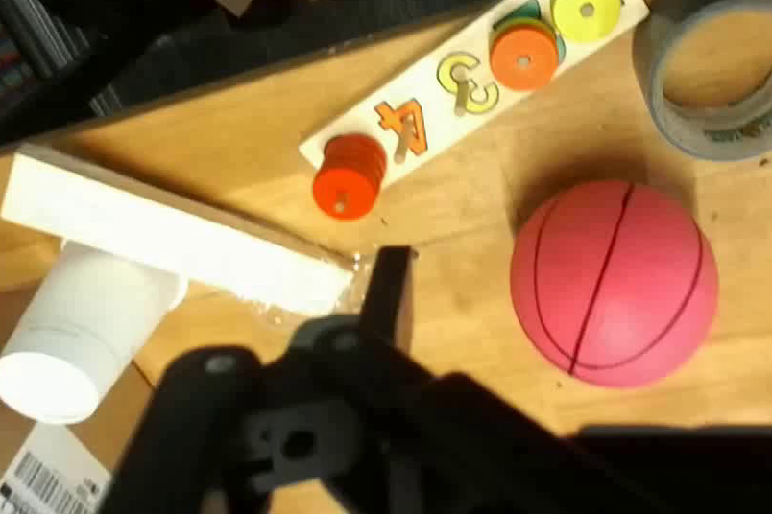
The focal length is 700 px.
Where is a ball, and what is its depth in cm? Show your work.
Position in the image: (614, 286)
Edges: (614, 180), (614, 388)
Apparent size = 388 − 180 = 208 px
Real size ≈ 11.5 cm
Depth = focal length × real size ÷ apparent size = 700 × 11.5 ÷ 208 = 38.7 cm
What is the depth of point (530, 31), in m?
0.363
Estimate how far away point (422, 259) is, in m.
0.490
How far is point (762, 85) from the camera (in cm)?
40.7
